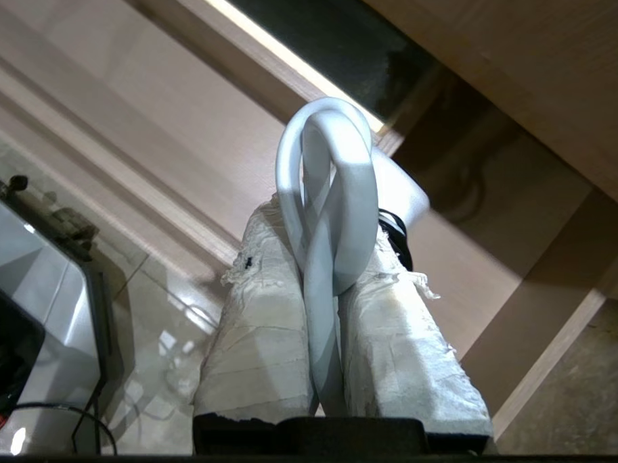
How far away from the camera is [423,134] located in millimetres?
539

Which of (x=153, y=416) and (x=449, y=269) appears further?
(x=153, y=416)

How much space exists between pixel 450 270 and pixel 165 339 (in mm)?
504

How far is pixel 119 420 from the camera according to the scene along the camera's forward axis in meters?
0.733

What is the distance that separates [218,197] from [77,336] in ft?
0.875

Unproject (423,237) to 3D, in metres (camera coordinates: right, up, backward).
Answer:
(0.137, -0.007, -0.539)

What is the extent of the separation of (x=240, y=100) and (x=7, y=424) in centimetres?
50.4

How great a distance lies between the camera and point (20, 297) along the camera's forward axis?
53.7 cm

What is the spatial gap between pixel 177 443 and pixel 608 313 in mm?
669

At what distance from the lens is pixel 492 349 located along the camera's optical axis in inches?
20.15

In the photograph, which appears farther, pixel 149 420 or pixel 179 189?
pixel 149 420

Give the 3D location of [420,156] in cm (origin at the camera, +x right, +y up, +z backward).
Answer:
(13.3, 9.0, -53.9)

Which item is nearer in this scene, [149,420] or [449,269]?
[449,269]

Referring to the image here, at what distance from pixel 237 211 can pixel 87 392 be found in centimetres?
32.1

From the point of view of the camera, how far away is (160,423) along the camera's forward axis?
0.737m

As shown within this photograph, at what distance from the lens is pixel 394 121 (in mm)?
475

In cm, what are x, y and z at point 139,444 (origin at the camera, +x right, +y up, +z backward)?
(-29.5, -37.0, -73.3)

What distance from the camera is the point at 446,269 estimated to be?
53.6 cm

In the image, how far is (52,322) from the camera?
0.540 m

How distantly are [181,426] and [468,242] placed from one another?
0.563 m

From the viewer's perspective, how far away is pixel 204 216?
512 mm
